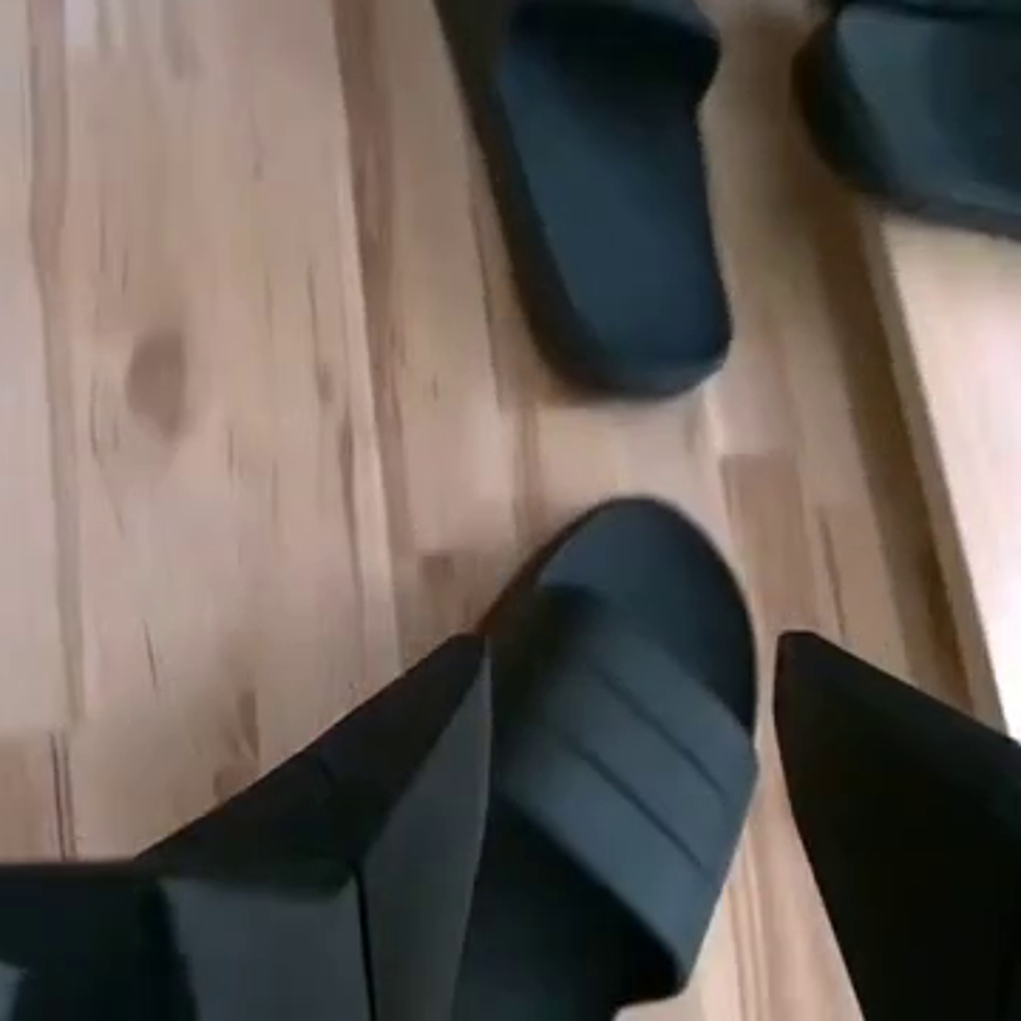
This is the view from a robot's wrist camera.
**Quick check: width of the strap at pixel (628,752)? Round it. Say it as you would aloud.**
Eight centimetres.

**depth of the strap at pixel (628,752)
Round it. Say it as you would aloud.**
Twenty-four centimetres.

